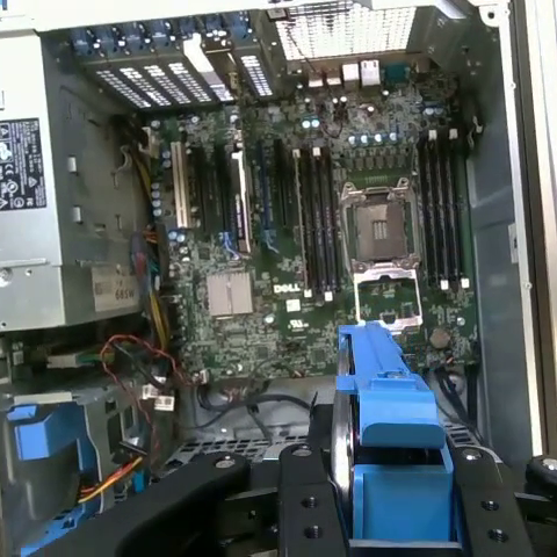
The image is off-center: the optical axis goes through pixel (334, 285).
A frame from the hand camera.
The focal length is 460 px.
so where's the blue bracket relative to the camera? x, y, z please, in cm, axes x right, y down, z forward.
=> [1.2, 3.5, 10.4]
